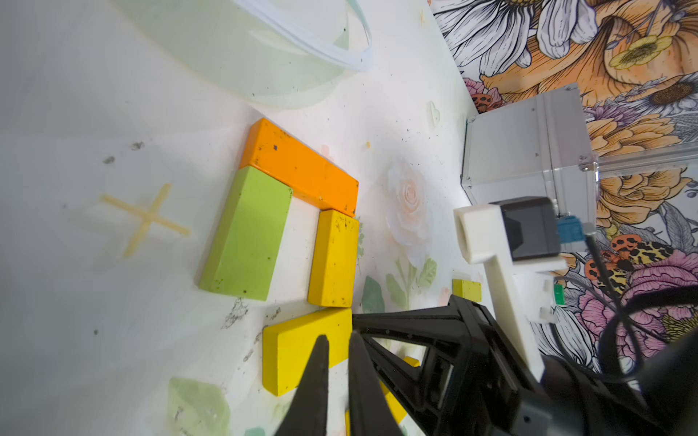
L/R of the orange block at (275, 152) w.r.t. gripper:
left
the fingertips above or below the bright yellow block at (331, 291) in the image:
below
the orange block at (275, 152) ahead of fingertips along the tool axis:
8 cm
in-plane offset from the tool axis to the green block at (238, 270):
left 5 cm / up 1 cm
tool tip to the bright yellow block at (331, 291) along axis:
6 cm
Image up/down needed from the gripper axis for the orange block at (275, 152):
up
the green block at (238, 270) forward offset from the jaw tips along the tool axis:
3 cm
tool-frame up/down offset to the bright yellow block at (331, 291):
down 3 cm
